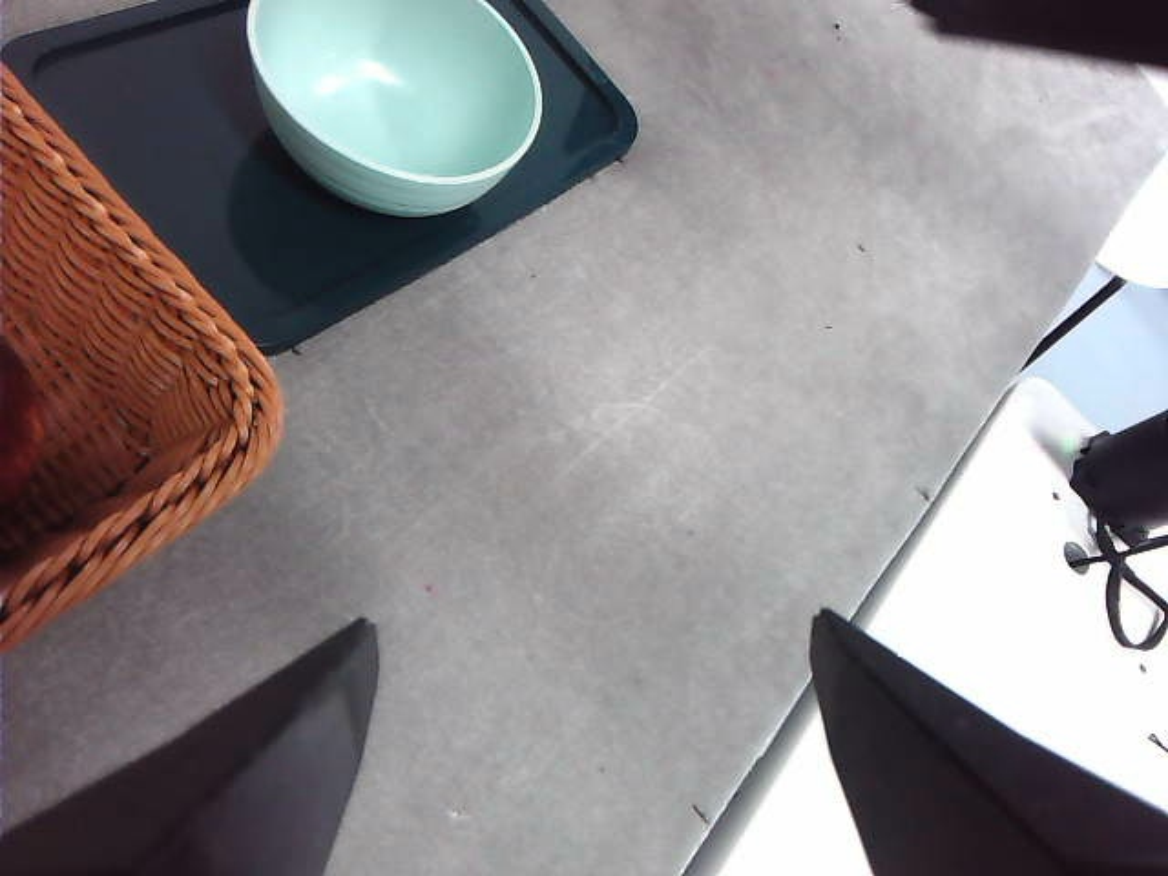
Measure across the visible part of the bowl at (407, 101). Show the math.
Actual size ≈ 11.5 cm
Opposite edges: (263, 108), (541, 108)
Apparent size = 541 − 263 = 278 px
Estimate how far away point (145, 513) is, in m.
0.234
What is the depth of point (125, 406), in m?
0.288
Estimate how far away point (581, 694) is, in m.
0.331
